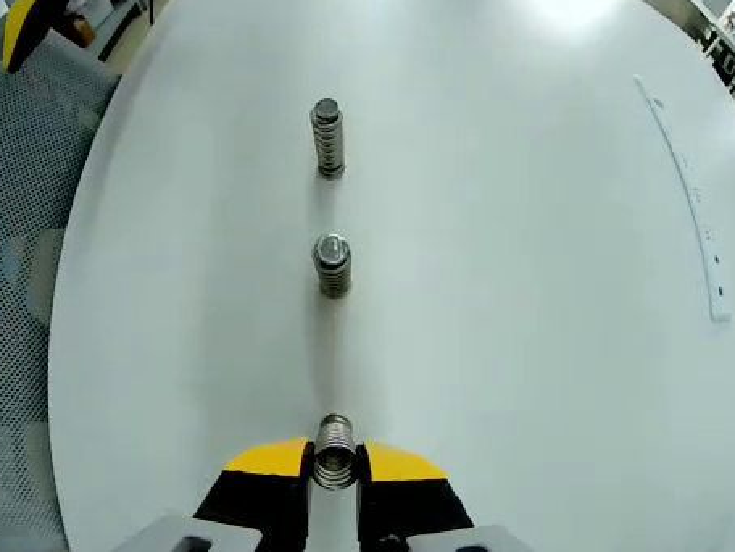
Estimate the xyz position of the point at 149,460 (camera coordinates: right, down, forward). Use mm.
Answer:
(-125, 110, 149)

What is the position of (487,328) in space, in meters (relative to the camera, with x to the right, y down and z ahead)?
(0.068, 0.029, 0.184)

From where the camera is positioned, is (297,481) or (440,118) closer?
(297,481)

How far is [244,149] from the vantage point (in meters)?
0.201

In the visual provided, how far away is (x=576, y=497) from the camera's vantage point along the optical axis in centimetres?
16.1

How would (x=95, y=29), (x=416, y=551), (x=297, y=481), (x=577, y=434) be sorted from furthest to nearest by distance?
1. (x=95, y=29)
2. (x=577, y=434)
3. (x=297, y=481)
4. (x=416, y=551)

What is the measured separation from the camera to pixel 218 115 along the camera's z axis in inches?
8.14

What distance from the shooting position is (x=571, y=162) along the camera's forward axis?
0.719 feet

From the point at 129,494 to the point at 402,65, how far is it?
357mm

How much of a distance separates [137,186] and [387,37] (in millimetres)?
229

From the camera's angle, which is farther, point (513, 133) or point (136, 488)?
point (513, 133)

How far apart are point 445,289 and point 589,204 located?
138 millimetres

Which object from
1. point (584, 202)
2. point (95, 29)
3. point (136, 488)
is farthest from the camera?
point (95, 29)

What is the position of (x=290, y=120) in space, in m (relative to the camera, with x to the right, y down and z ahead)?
(-0.049, -0.105, 0.208)

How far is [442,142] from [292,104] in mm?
105

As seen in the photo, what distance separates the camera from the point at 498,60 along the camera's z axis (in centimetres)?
24.1

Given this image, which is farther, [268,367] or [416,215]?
[416,215]

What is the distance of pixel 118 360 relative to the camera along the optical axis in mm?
162

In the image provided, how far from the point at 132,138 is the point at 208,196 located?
9.7 cm

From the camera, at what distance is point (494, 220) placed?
20.0cm

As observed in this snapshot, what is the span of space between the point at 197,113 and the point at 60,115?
0.143 metres

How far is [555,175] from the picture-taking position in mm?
214

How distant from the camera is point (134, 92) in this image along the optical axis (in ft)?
0.693
